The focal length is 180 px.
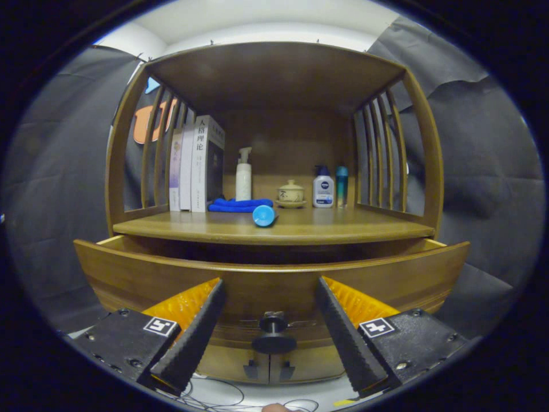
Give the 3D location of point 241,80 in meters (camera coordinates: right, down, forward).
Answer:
(-0.085, -0.364, 0.354)

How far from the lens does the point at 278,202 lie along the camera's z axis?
497 mm

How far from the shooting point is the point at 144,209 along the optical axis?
321 mm

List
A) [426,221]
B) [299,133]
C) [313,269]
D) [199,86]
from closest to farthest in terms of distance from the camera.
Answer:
1. [313,269]
2. [426,221]
3. [199,86]
4. [299,133]

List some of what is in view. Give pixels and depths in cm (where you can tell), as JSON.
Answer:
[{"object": "wooden drawer", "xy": [144, 274]}, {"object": "white pump bottle", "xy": [243, 178], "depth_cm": 51.0}, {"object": "folded blue cloth", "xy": [237, 205], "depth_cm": 42.2}, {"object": "countertop stand books", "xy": [195, 166], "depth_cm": 40.4}, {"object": "small lidded pot", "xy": [290, 193], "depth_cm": 49.3}, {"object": "teal bottle", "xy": [342, 186], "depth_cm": 53.3}]

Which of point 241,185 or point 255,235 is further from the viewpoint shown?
point 241,185

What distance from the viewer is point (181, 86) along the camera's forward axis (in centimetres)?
33.3

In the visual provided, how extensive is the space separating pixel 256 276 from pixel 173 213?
1.024 ft

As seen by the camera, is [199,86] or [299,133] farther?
[299,133]

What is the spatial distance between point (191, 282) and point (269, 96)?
1.797 feet

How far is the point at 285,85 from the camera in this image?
15.11 inches

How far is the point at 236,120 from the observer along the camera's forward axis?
0.54 m

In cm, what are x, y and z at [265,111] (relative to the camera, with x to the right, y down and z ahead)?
(-3.0, -35.9, 53.4)

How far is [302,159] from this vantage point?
0.56m

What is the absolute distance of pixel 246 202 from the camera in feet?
1.41

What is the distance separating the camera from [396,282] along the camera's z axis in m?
0.16

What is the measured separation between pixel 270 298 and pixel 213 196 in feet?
1.24

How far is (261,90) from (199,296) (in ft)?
1.75
